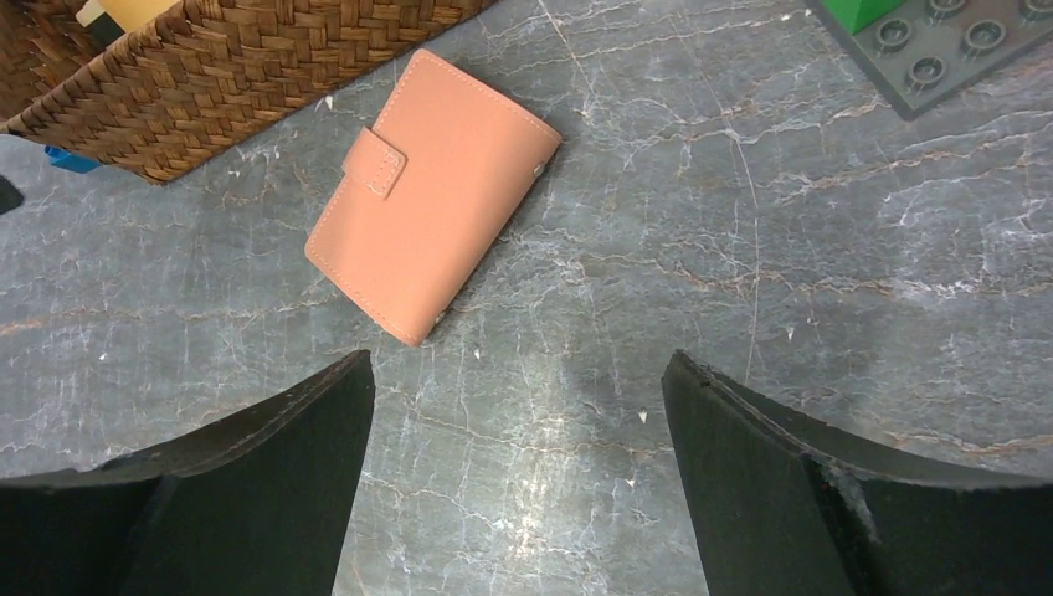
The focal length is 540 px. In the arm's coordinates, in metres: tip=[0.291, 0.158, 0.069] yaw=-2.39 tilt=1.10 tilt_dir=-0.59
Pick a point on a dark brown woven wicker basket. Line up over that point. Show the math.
Dark brown woven wicker basket: pixel (206, 75)
Where the gripper would land: (585, 367)
Error right in the image ≈ -0.164 m
Error up in the image ≈ 0.135 m
Image right, in the arm's axes = (cos(yaw), sin(yaw)) = (cos(-2.39), sin(-2.39)) = (-0.731, -0.683)
Image up, in the arm's axes = (-sin(yaw), cos(yaw)) = (0.683, -0.731)
Move = error right × image right + error up × image up = -0.164 × (-0.731, -0.683) + 0.135 × (0.683, -0.731) = (0.212, 0.013) m
Goal = tip + move = (0.291, 0.158) + (0.212, 0.013) = (0.503, 0.171) m
Distance to move = √(0.212² + 0.013²) = 0.212 m
Lined up already (within 0.02 m)? 0.212 ≥ 0.02, so no
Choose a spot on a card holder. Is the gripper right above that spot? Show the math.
Card holder: pixel (443, 167)
Where the gripper would land: (585, 367)
Error right in the image ≈ -0.050 m
Error up in the image ≈ 0.080 m
Image right, in the arm's axes = (cos(yaw), sin(yaw)) = (cos(-2.39), sin(-2.39)) = (-0.731, -0.683)
Image up, in the arm's axes = (-sin(yaw), cos(yaw)) = (0.683, -0.731)
Move = error right × image right + error up × image up = -0.050 × (-0.731, -0.683) + 0.080 × (0.683, -0.731) = (0.091, -0.024) m
Goal = tip + move = (0.291, 0.158) + (0.091, -0.024) = (0.382, 0.134) m
Distance to move = √(0.091² + (-0.024)²) = 0.094 m
Lined up (within 0.02 m)? 0.094 ≥ 0.02, so no
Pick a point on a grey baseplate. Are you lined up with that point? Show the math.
Grey baseplate: pixel (938, 44)
Where the gripper would land: (585, 367)
Error right in the image ≈ 0.117 m
Error up in the image ≈ 0.095 m
Image right, in the arm's axes = (cos(yaw), sin(yaw)) = (cos(-2.39), sin(-2.39)) = (-0.731, -0.683)
Image up, in the arm's axes = (-sin(yaw), cos(yaw)) = (0.683, -0.731)
Move = error right × image right + error up × image up = 0.117 × (-0.731, -0.683) + 0.095 × (0.683, -0.731) = (-0.021, -0.149) m
Goal = tip + move = (0.291, 0.158) + (-0.021, -0.149) = (0.270, 0.009) m
Distance to move = √((-0.021)² + (-0.149)²) = 0.150 m
Lined up (within 0.02 m)? 0.150 ≥ 0.02, so no
